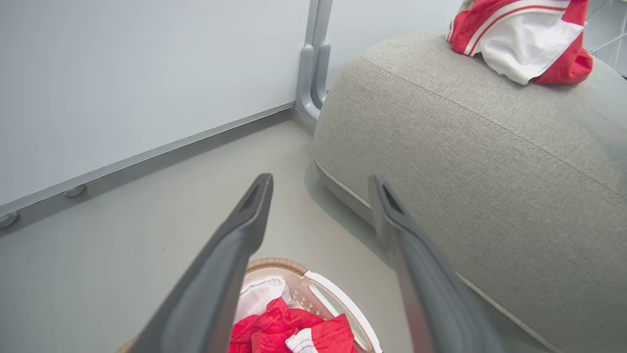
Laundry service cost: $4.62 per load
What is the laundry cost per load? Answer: $4.62 per load
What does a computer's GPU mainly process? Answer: Graphics and parallel computations
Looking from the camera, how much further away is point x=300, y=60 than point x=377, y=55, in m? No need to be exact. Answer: Around 0.26m.
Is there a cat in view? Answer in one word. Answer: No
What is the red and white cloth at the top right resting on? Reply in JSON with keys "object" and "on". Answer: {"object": "red and white cloth", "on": "grey upholstered seat"}
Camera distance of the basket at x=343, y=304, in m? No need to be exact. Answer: Around 0.26m.
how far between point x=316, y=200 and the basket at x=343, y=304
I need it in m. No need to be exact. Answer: Around 0.31m.
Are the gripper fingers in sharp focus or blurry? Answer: Somewhat blurry
